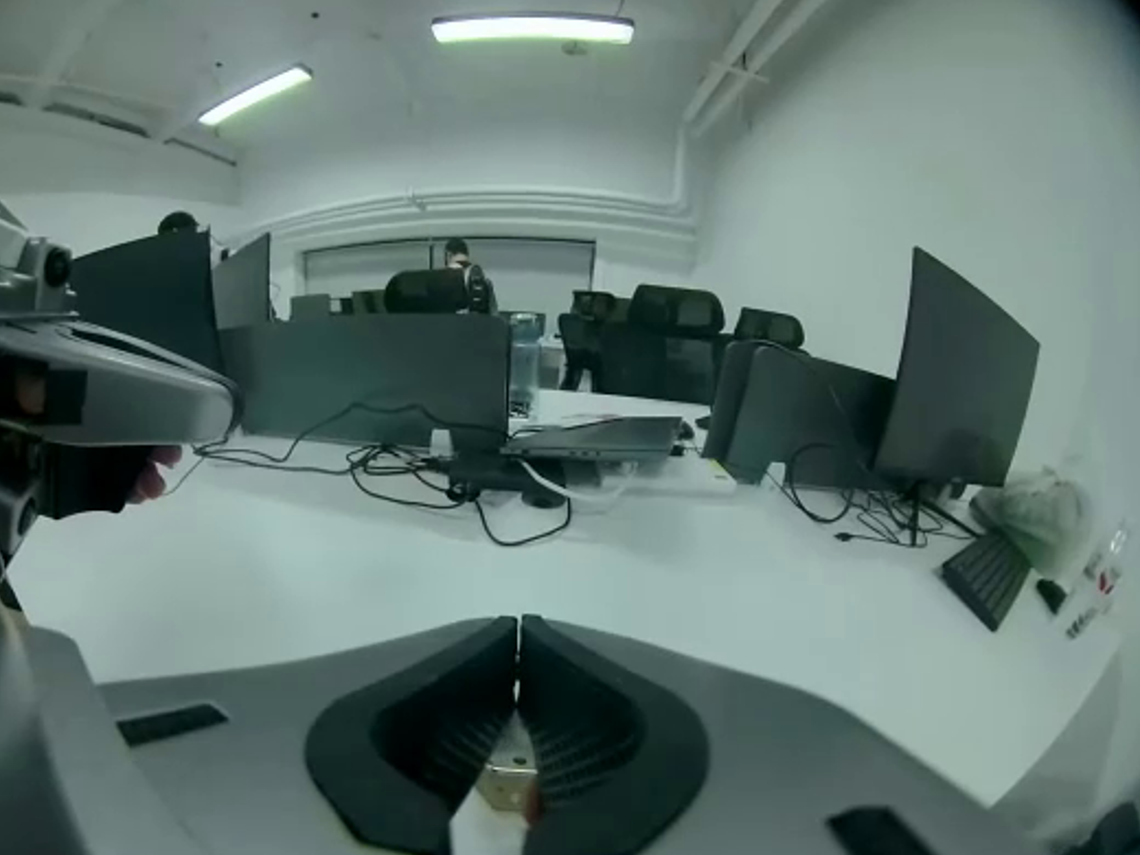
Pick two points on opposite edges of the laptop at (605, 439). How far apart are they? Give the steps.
Actual span ≈ 25.8 cm
Opposite edges: (511, 439), (676, 439)
Apparent span = 676 - 511 = 165 px
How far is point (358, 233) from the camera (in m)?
2.950
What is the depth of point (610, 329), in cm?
114.4
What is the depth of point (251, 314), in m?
0.596
